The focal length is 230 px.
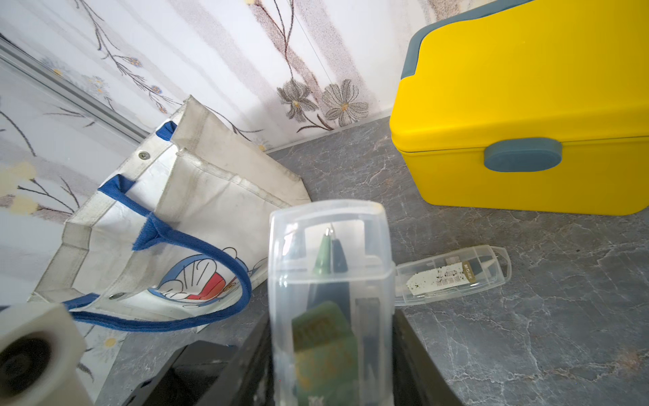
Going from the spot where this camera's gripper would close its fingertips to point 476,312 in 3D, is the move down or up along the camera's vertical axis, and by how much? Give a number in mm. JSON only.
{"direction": "down", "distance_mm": 64}

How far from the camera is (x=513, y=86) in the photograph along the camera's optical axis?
17.6cm

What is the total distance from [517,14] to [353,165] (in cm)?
27.7

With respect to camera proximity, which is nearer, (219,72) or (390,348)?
(390,348)

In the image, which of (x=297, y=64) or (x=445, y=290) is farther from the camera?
(x=297, y=64)

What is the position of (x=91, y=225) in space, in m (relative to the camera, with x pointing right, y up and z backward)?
(-0.387, -0.043, -0.371)

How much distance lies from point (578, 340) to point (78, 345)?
0.346m

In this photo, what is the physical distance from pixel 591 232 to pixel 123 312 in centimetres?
53.5

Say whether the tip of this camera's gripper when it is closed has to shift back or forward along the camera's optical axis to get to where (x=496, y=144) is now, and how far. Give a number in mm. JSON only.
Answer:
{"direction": "forward", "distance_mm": 82}

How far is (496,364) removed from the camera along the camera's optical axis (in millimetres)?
219

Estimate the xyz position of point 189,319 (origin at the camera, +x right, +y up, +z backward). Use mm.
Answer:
(-205, -167, -334)

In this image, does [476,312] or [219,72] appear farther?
[219,72]

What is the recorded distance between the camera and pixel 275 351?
0.237ft

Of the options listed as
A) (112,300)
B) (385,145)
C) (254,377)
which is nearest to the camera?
(254,377)

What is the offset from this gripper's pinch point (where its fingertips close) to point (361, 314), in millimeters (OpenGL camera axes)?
(10, 16, 22)

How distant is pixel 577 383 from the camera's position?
0.621ft

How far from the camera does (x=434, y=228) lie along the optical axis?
1.004ft

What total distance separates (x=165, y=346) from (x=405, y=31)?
0.712 meters

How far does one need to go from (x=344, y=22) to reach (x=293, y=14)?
0.082m

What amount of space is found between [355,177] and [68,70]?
743mm

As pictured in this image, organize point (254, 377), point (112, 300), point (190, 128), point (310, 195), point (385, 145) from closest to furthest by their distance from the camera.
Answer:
point (254, 377)
point (112, 300)
point (190, 128)
point (385, 145)
point (310, 195)

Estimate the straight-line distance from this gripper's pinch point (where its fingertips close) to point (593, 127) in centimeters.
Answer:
19.6

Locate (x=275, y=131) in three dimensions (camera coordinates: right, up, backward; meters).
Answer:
(-0.136, 0.156, -0.582)

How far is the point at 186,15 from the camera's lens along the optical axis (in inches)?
15.75

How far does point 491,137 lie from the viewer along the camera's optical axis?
17.5cm

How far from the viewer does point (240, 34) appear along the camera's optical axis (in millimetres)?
407

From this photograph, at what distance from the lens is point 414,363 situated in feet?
0.198
